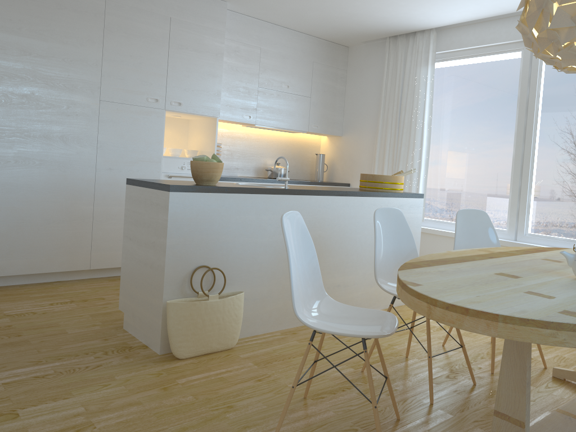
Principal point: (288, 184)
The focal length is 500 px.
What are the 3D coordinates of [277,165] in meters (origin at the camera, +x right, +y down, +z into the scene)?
(-0.13, -0.24, 6.08)

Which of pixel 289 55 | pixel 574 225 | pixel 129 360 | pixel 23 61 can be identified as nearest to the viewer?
pixel 129 360

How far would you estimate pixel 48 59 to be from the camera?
395 centimetres

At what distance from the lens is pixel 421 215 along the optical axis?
4.29 meters

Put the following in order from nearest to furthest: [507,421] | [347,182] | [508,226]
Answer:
1. [507,421]
2. [508,226]
3. [347,182]

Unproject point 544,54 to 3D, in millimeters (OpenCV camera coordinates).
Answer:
(1136, -574, 2202)

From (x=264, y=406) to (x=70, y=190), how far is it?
2.70m

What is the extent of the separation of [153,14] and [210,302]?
288 cm

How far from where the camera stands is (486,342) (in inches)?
134

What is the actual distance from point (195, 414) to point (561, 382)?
2.03 metres

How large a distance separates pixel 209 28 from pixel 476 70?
2.76 m

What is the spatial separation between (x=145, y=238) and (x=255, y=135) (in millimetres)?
3263

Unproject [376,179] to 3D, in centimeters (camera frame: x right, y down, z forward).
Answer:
(74, -4, 417)

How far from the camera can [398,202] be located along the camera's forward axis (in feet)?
13.4

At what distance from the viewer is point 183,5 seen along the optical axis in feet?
15.3

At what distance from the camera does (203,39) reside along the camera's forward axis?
4834mm

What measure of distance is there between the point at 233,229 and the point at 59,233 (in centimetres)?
188

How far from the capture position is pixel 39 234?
3995 millimetres

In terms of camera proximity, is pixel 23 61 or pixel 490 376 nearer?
pixel 490 376

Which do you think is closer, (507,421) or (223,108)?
(507,421)

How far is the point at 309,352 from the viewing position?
2962 millimetres

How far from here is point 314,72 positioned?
6.07 m

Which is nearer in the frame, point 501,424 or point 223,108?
point 501,424
